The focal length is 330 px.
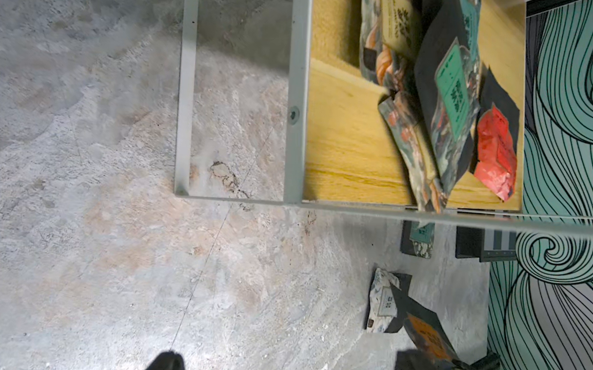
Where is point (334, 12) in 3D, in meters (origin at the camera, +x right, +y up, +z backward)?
(0.018, 0.076, -0.152)

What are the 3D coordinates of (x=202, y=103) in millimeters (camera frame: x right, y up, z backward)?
(-82, 66, -281)

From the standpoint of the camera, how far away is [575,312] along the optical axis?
0.66 metres

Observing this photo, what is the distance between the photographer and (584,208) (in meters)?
0.66

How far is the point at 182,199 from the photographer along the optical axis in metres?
0.27

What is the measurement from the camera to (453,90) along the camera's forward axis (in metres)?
0.20

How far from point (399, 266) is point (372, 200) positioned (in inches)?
13.34

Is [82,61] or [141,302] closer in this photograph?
[82,61]

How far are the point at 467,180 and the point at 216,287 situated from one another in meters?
0.22

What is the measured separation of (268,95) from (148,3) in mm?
125

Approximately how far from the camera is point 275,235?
0.33 metres

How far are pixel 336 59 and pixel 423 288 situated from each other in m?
0.46

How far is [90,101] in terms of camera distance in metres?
0.23

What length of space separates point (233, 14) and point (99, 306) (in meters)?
0.25

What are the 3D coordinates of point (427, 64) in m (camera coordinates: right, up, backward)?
(0.069, 0.060, -0.174)

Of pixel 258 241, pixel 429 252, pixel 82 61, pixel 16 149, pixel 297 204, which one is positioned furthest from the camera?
pixel 429 252

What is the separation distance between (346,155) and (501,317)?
793mm

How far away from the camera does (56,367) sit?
0.22 meters

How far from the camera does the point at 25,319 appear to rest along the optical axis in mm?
207

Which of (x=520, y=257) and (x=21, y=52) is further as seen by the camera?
(x=520, y=257)

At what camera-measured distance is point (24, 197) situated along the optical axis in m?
0.21

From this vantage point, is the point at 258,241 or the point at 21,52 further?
the point at 258,241

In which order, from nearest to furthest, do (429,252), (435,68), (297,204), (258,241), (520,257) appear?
1. (297,204)
2. (435,68)
3. (258,241)
4. (429,252)
5. (520,257)
